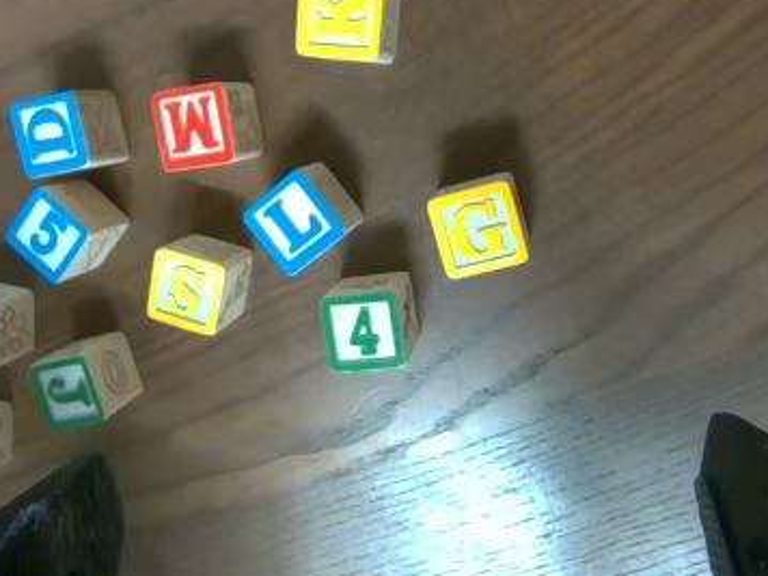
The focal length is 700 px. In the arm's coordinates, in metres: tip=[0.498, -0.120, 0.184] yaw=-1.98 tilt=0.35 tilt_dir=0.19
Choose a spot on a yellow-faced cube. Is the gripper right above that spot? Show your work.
Yellow-faced cube: at (473, 210)
Spot straight below the gripper: (480, 268)
Error right in the picture ≈ -0.002 m
Error up in the picture ≈ 0.021 m
Picture right, in the arm's axes = (cos(yaw), sin(yaw)) = (cos(-1.98), sin(-1.98)) = (-0.398, -0.917)
Picture up, in the arm's axes = (-sin(yaw), cos(yaw)) = (0.917, -0.398)
Move = error right × picture right + error up × picture up = -0.002 × (-0.398, -0.917) + 0.021 × (0.917, -0.398) = (0.020, -0.007) m
Goal = tip + move = (0.498, -0.120) + (0.020, -0.007) = (0.518, -0.127) m
Distance to move = √(0.020² + (-0.007)²) = 0.021 m
Lined up (within 0.02 m)? 0.021 ≥ 0.02, so no
